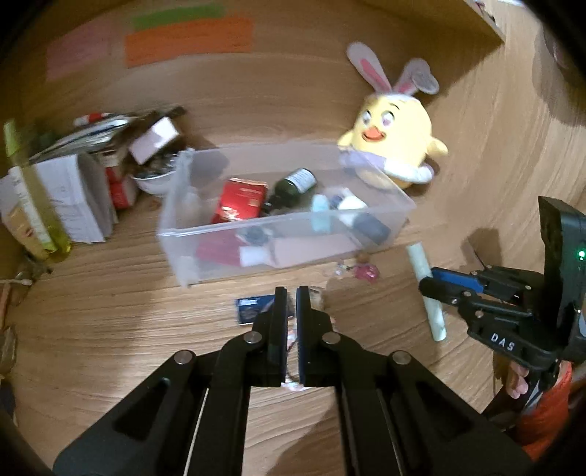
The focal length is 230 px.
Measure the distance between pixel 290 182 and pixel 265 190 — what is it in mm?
36

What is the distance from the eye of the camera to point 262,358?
73 mm

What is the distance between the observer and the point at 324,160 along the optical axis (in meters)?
0.337

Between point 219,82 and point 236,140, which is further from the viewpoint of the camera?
point 236,140

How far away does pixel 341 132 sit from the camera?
1.386 feet

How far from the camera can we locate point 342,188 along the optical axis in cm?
36.5

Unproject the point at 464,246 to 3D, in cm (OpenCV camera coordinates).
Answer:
(29.1, 1.7, 30.2)

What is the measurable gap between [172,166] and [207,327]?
22.3 cm

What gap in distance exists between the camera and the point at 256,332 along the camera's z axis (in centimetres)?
8.3

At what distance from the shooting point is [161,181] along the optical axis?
269 millimetres

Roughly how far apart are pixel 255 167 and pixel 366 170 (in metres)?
0.161

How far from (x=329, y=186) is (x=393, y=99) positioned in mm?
193

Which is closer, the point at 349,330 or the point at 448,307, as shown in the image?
the point at 349,330

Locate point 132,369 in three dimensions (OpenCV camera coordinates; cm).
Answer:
(-14.3, 11.9, 13.6)

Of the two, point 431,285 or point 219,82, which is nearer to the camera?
point 431,285

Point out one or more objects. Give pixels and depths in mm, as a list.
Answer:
- blue card [252, 307]: 198 mm
- small pink trinket [366, 272]: 246 mm
- bowl [152, 179]: 259 mm

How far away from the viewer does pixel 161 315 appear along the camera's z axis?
0.598 feet

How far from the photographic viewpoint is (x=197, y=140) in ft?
1.128
